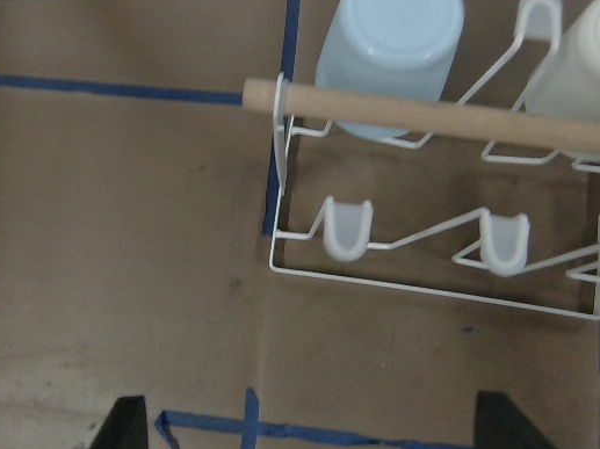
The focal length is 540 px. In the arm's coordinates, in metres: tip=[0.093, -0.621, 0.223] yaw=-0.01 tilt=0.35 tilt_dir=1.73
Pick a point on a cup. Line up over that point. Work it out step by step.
Cup: at (396, 27)
Spot straight below the gripper: (307, 367)
Gap right in the image ≈ 0.046 m
Gap up in the image ≈ 0.154 m
Image right, in the arm's axes = (cos(yaw), sin(yaw)) = (cos(-0.01), sin(-0.01)) = (1.000, -0.010)
Image up, in the arm's axes = (-sin(yaw), cos(yaw)) = (0.010, 1.000)
Move = gap right × image right + gap up × image up = 0.046 × (1.000, -0.010) + 0.154 × (0.010, 1.000) = (0.048, 0.154) m
Target = tip + move = (0.093, -0.621) + (0.048, 0.154) = (0.141, -0.467) m
Distance to move = √(0.048² + 0.154²) = 0.161 m
Lined up to begin with (within 0.02 m)? 0.161 ≥ 0.02, so no
